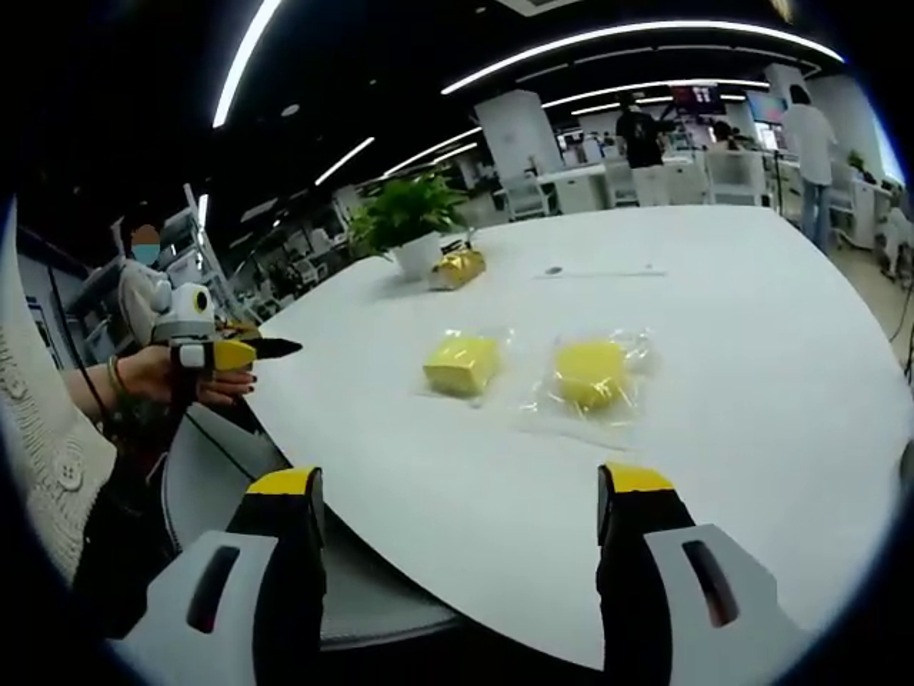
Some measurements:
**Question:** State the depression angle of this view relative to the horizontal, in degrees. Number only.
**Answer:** 28

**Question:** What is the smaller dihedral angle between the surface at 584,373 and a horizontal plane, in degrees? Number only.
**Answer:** 9

